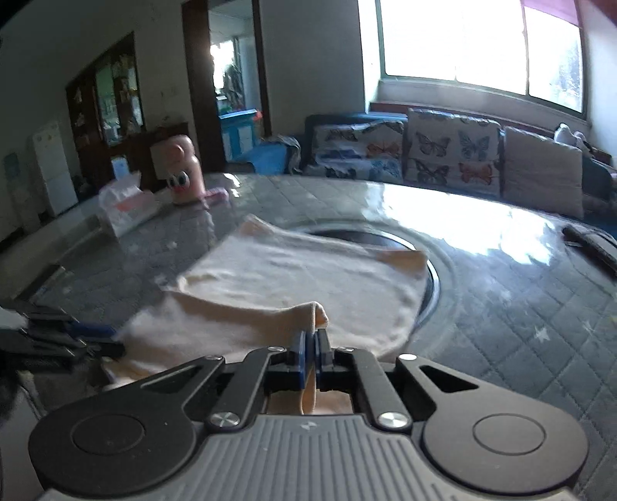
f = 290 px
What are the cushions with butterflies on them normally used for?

They are used to make a seat more comfortable to sit on or lean against.

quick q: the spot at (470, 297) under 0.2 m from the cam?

no

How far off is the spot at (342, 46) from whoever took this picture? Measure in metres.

1.58 m

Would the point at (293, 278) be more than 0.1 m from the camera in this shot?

yes

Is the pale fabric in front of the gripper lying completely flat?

No, it is partly folded and bunched up, with a piece raised at the gripper's tips.

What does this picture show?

A robot gripper is holding up part of a beige cloth on a dark quilted tabletop, with another gripper at the left and a sofa with cushions by a bright window in the background.

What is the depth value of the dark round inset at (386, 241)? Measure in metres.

0.41 m

